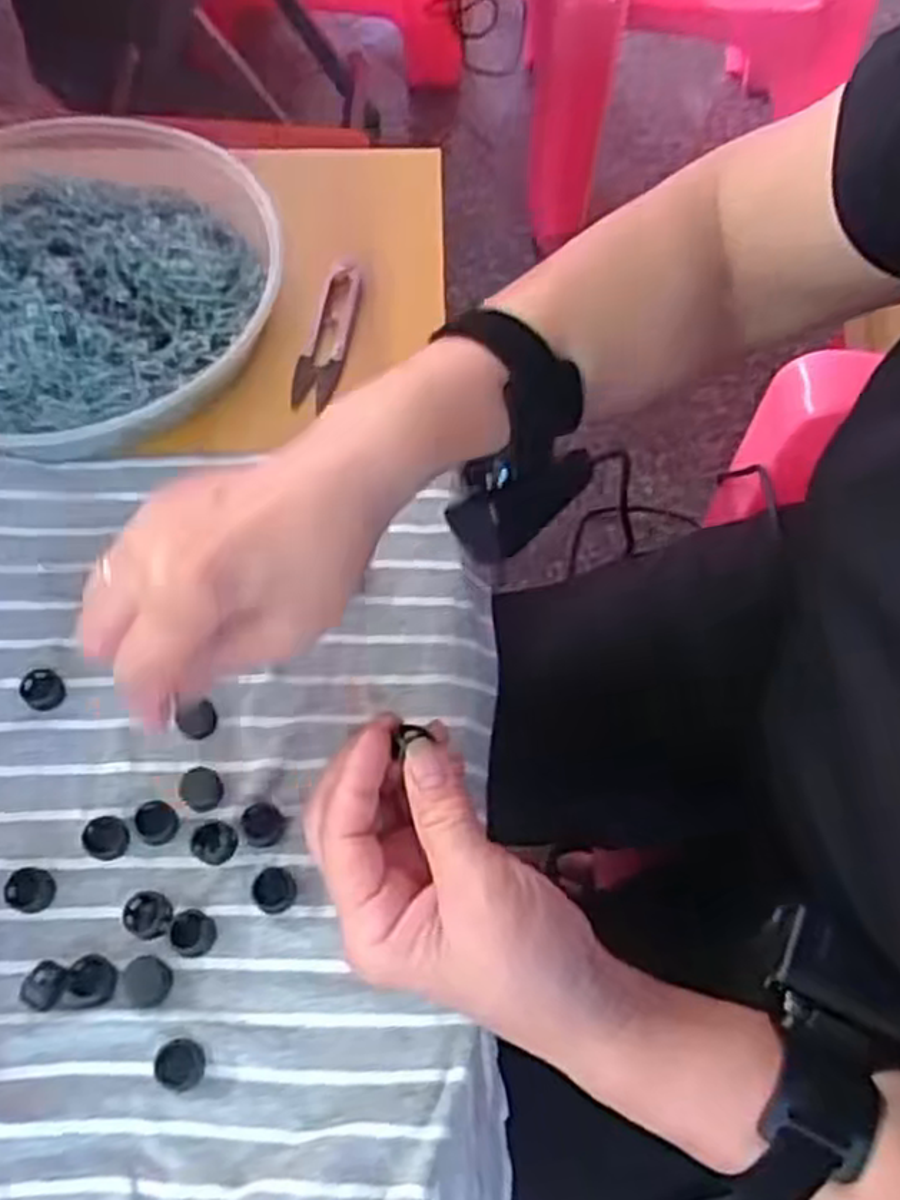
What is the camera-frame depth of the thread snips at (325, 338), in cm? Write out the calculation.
Edge pixels: (352, 264), (297, 409)
True size across the view: about 8.5 cm
Size in pixels = sqrt((352 - 297)^2 + (409 - 264)^2) = 155 px
Focal length: about 980 px
Distance = focal length * true size / size in pixels = 980 * 8.5 / 155 = 53.7 cm
